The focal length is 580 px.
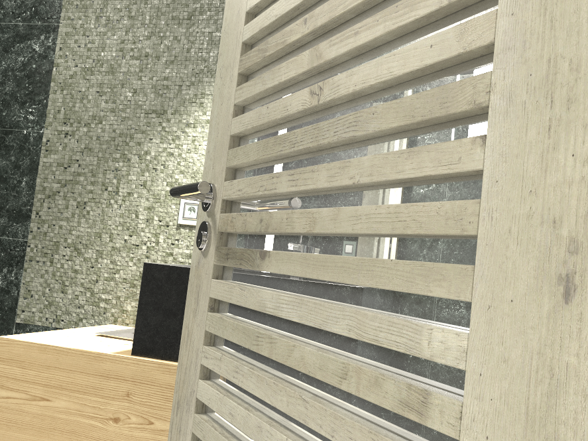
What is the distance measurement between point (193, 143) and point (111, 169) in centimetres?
45

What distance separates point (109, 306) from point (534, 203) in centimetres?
263

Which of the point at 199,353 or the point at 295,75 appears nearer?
the point at 295,75

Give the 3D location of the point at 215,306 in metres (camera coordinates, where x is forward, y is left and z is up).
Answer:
(1.19, 0.16, -0.17)

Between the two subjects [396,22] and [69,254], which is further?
[69,254]

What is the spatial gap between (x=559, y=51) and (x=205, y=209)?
0.88m

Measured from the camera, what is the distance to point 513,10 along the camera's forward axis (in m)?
0.55

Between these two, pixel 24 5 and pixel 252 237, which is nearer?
pixel 252 237

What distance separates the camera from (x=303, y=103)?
0.93 metres

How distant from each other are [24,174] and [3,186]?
0.43 feet

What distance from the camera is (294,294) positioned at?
911 mm

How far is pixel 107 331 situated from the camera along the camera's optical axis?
2514 millimetres

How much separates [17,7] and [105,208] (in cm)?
122

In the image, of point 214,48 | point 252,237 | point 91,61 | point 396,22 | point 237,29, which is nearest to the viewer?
point 396,22

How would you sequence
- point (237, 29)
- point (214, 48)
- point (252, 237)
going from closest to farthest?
point (252, 237)
point (237, 29)
point (214, 48)

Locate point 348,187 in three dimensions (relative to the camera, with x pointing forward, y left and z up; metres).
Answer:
(0.80, -0.08, 0.05)

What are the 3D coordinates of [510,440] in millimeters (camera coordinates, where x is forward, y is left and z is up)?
(483, -186, -191)

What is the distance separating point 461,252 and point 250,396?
1.78 ft

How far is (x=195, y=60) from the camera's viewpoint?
2.85m

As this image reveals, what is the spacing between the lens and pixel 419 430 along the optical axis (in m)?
0.62

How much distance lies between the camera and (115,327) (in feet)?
8.96

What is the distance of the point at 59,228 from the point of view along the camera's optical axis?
9.83ft

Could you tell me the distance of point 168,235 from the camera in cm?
279
